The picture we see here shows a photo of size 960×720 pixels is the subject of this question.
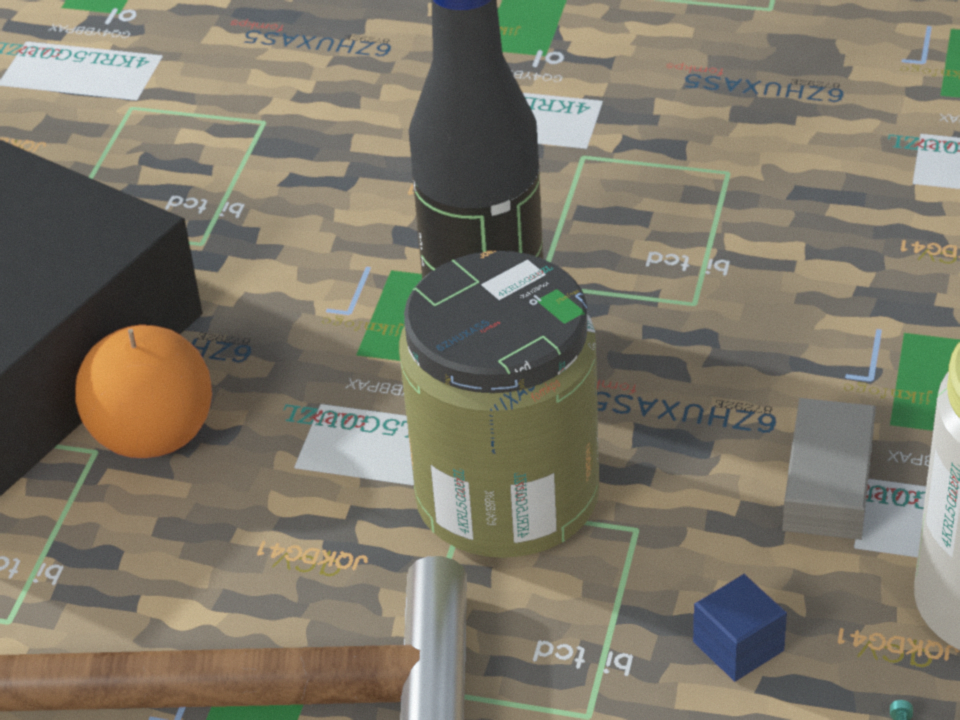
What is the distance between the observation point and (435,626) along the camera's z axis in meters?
0.943

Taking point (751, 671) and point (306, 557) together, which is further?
point (306, 557)

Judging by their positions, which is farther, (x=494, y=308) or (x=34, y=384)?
(x=34, y=384)

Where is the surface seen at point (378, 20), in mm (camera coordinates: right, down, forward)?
(-61, -206, 1325)

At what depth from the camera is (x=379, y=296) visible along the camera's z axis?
44.94 inches

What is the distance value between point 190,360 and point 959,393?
371mm

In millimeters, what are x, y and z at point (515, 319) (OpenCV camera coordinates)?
(15, -17, 944)

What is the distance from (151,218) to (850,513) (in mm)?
375

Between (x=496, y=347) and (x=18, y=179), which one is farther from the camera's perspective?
(x=18, y=179)

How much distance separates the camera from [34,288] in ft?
3.474

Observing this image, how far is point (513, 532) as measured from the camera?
0.986 meters

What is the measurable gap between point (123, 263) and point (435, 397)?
0.693 ft

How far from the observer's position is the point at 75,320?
41.28 inches

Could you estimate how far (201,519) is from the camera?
1.033 m

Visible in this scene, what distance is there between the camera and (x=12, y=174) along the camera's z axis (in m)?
1.125

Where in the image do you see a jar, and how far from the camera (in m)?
(501, 403), 0.933 m

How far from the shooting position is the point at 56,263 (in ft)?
3.516

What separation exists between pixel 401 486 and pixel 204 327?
0.158m
